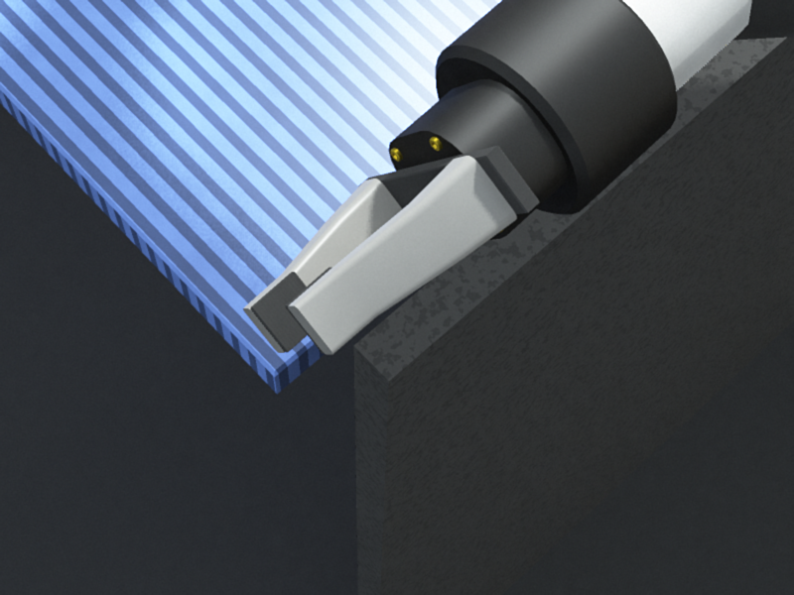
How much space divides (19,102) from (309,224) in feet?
0.58

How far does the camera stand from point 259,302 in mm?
539

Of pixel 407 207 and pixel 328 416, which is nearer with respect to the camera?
pixel 407 207

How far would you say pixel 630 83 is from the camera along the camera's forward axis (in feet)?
1.75

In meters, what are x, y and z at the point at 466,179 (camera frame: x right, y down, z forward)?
(0.022, -0.036, 0.498)

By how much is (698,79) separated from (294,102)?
0.28 metres

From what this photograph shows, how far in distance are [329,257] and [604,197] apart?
5.83 inches

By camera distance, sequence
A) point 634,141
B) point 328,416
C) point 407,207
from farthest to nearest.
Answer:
point 328,416 → point 634,141 → point 407,207

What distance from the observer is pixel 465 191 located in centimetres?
49.8

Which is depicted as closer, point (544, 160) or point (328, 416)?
point (544, 160)

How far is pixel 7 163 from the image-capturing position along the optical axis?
1561 mm

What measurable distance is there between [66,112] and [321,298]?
1.416 feet

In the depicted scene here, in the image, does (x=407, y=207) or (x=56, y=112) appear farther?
(x=56, y=112)

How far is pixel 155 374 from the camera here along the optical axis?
1478mm

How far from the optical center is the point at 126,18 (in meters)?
0.91

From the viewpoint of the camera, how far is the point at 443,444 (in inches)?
30.48

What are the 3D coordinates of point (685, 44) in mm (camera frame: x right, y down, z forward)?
(99, -87, 554)

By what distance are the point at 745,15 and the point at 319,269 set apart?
17.7 cm

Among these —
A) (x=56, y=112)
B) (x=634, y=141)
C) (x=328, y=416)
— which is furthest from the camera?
(x=328, y=416)

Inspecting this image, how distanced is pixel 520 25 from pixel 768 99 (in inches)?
9.73

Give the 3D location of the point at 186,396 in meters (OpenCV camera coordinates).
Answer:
(-0.192, 0.090, 1.470)

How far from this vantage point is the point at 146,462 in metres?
1.44

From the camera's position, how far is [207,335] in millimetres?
1494
